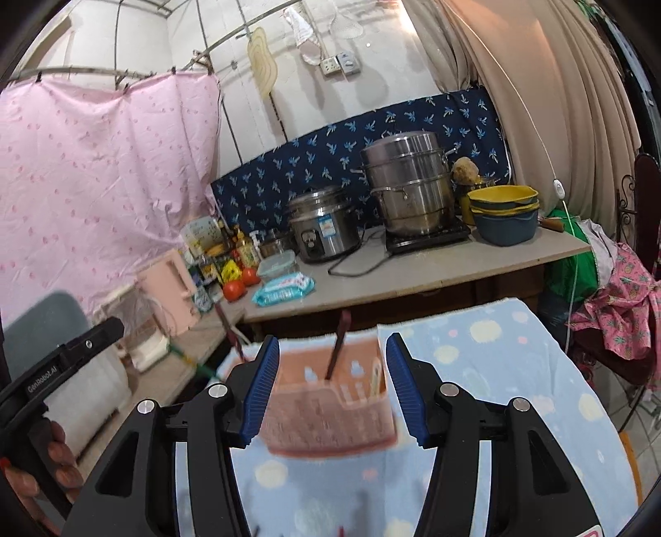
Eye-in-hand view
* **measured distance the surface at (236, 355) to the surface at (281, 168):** 34.7in
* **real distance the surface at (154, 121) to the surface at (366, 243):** 45.0in
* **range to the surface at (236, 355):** 23.0in
